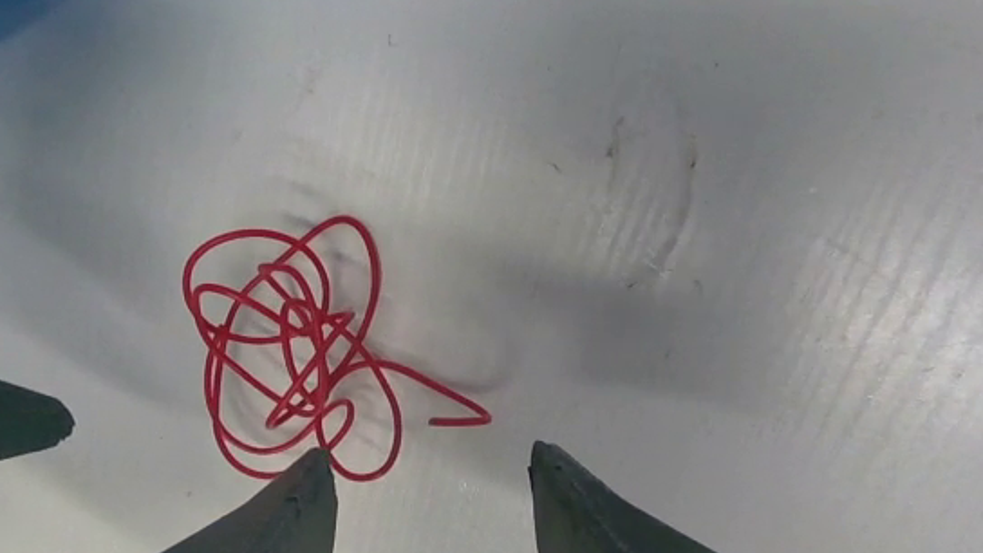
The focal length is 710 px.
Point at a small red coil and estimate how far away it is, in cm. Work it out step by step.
Location: (306, 317)
Edge pixels: (254, 227), (377, 477)
Apparent size = √((377 - 254)² + (477 - 227)²) = 279 px
True size ≈ 7.5 cm
Distance = focal length × true size / apparent size = 710 × 7.5 / 279 = 19.1 cm
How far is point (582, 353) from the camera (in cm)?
16.5
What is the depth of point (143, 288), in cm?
20.9
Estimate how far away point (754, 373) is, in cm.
15.2
